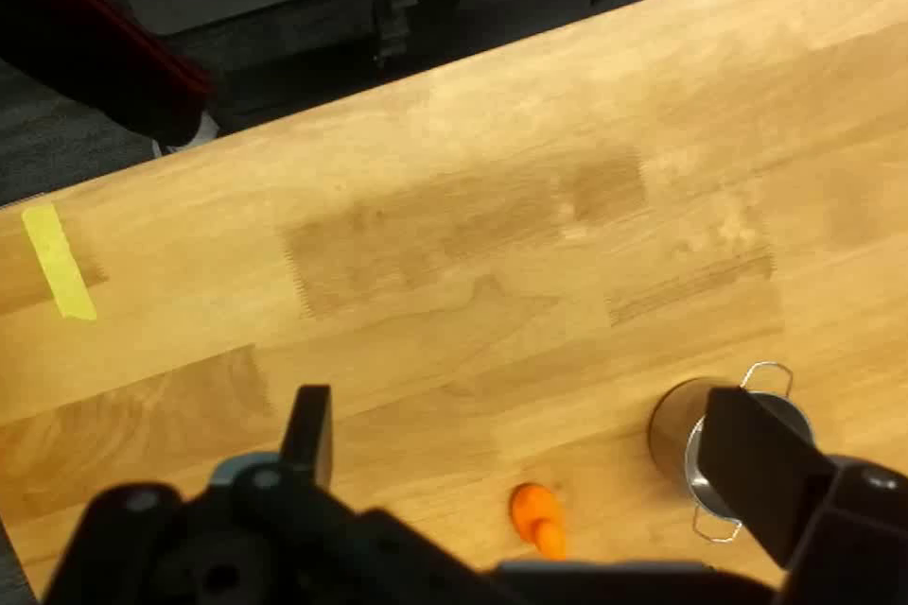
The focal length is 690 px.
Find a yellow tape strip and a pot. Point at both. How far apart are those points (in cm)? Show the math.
Yellow tape strip: at (60, 264), depth ≈ 51.0 cm
Pot: at (673, 430), depth ≈ 50.9 cm
Difference in the image plane ≈ 46.7 cm
Depth difference = 51.0 − 50.9 = 0.1 cm
Straight-line distance = √(difference in the image plane² + depth difference²) = √(46.7² + 0.1²) = 46.7 cm
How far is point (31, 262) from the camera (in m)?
0.509
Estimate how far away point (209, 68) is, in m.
1.248
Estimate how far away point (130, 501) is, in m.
0.105
